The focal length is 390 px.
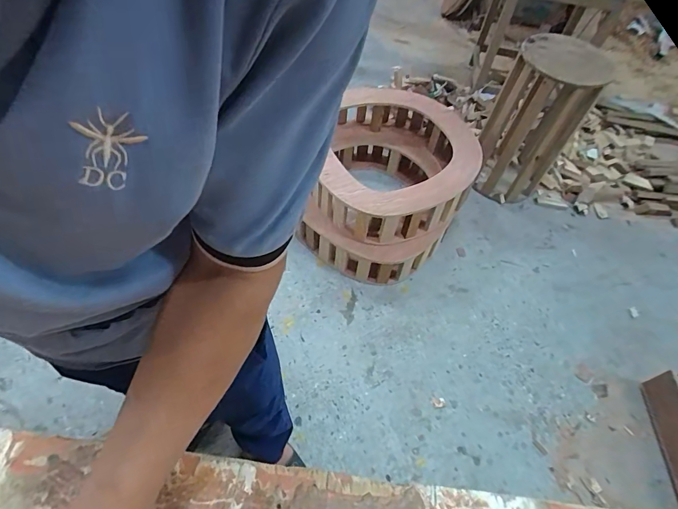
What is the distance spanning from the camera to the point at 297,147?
0.738ft

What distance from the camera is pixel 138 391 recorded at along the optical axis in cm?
27.8

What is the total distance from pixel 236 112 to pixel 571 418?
54.57 inches

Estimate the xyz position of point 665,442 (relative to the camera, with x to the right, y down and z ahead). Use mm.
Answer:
(959, 552, 1142)

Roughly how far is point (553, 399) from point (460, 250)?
1.941ft

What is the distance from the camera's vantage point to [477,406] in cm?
118.1

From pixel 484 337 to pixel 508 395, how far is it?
20.7 centimetres

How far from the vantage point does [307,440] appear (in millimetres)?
1083

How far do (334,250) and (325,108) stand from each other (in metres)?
1.150

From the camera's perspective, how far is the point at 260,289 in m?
0.289

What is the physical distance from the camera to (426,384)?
1204 millimetres

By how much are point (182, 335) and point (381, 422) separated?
38.39 inches

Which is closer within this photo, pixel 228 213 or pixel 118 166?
pixel 118 166

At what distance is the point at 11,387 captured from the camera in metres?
1.098

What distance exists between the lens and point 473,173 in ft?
4.276

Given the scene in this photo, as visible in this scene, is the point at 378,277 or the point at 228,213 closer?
the point at 228,213

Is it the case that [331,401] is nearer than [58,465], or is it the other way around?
[58,465]

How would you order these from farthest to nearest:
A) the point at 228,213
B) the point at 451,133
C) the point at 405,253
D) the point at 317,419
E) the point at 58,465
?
the point at 451,133
the point at 405,253
the point at 317,419
the point at 58,465
the point at 228,213

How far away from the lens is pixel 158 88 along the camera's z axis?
0.503 feet

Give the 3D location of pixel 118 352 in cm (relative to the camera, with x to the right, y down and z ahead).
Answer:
(-22.1, 9.7, 38.8)

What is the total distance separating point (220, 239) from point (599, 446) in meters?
1.359

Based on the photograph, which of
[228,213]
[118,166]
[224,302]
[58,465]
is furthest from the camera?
[58,465]

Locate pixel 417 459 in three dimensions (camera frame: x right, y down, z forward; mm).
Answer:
(220, 573, 1086)
